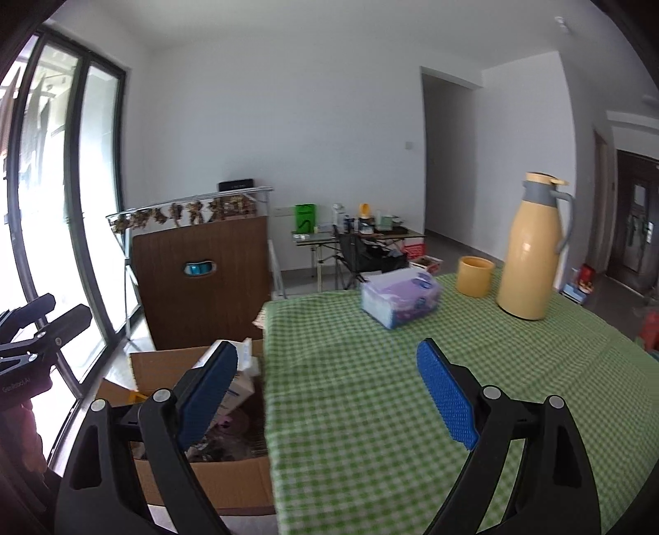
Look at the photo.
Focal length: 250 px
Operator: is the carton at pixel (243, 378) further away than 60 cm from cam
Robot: no
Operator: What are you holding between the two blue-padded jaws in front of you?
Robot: Nothing, the jaws are empty.
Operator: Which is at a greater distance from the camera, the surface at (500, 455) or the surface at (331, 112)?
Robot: the surface at (331, 112)
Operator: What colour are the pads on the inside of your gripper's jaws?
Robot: The pads are blue.
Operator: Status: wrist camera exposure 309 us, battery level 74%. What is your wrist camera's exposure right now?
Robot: 309 us
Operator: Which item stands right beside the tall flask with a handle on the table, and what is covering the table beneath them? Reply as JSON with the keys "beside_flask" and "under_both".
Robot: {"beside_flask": "yellow mug", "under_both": "checkered tablecloth"}
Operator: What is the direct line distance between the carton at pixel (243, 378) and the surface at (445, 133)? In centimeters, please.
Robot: 425.2 cm
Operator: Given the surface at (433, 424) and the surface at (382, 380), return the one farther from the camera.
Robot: the surface at (382, 380)
